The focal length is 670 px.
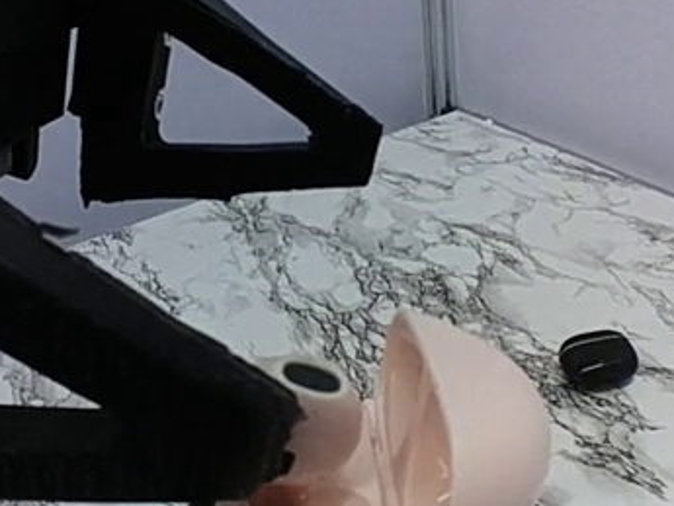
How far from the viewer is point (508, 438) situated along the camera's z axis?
6.7 centimetres

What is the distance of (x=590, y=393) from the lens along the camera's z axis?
43.1cm

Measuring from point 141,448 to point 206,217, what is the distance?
63.8 cm

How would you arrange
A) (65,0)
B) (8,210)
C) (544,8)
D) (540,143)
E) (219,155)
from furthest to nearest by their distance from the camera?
(540,143) → (544,8) → (219,155) → (65,0) → (8,210)

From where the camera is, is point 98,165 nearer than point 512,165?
Yes

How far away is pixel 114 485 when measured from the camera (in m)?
0.070

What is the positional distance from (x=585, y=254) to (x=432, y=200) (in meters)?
0.175

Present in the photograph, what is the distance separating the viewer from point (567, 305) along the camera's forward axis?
20.25 inches

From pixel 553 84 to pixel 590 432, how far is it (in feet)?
1.615

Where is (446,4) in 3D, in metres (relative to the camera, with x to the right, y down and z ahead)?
(0.152, -0.334, 0.865)

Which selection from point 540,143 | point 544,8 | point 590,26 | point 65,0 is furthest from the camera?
point 540,143

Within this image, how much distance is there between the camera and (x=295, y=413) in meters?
0.069

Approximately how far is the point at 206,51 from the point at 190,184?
3.4 cm

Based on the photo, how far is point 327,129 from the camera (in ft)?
0.490

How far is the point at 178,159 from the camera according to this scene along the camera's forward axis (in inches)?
6.33

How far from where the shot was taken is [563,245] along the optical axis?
1.929 feet

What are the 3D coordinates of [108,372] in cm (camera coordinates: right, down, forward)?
(-2.2, 1.2, 6.3)

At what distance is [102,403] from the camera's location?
0.064m

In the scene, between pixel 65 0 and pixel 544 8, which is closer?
pixel 65 0

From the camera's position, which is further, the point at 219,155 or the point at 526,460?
the point at 219,155

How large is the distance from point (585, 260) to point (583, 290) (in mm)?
44

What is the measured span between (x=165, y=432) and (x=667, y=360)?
46.4 cm

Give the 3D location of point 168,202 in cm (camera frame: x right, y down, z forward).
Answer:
(-19.5, -5.8, 76.4)
